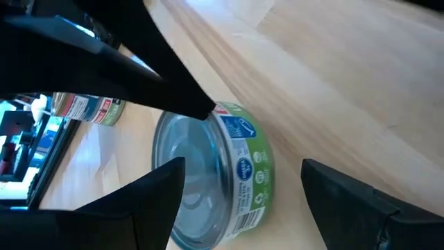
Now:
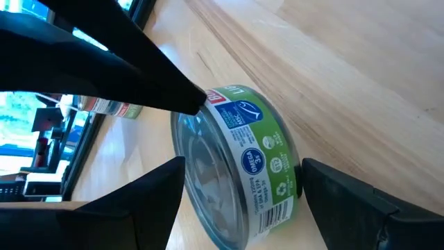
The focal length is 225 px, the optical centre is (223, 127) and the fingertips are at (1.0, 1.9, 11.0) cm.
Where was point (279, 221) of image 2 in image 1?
[247, 227]
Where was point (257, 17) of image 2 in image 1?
[237, 31]
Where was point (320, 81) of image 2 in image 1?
[295, 94]
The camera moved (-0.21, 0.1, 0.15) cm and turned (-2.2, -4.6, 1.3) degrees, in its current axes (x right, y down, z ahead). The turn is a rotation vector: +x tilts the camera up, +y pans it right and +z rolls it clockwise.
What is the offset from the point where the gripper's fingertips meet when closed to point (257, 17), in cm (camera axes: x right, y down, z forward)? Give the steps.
Same point in image 1: (237, 31)
Lens distortion: small
With the camera's turn undone = (237, 31) rotated by (2.2, 4.6, -1.3) degrees = (253, 19)
Disparity in x = 253 - 257 = -4 px, too small to triangulate
Depth by eye ≈ 18.3 cm
Right of the camera = (x - centre x) · depth / focal length = (257 - 223) · 18.3 / 225 = 2.8 cm
Down from the camera = (y - centre y) · depth / focal length = (17 - 127) · 18.3 / 225 = -8.9 cm
Offset = (right, down, depth) - fingertips = (2.8, -8.9, 18.3) - (1.0, 1.9, 11.0) = (1.8, -10.8, 7.3) cm
Would the fingertips close on that exact spot? no
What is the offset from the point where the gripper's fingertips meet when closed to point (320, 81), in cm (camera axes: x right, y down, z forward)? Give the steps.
Same point in image 1: (295, 94)
Lens distortion: small
With the camera's turn undone = (295, 94) rotated by (2.2, 4.6, -1.3) degrees = (315, 82)
Disparity in x = 315 - 320 = -5 px, too small to triangulate
Depth by eye ≈ 13.0 cm
Right of the camera = (x - centre x) · depth / focal length = (320 - 223) · 13.0 / 225 = 5.6 cm
Down from the camera = (y - centre y) · depth / focal length = (81 - 127) · 13.0 / 225 = -2.7 cm
Offset = (right, down, depth) - fingertips = (5.6, -2.7, 13.0) - (1.0, 1.9, 11.0) = (4.6, -4.6, 2.0) cm
Would the fingertips close on that exact spot? no
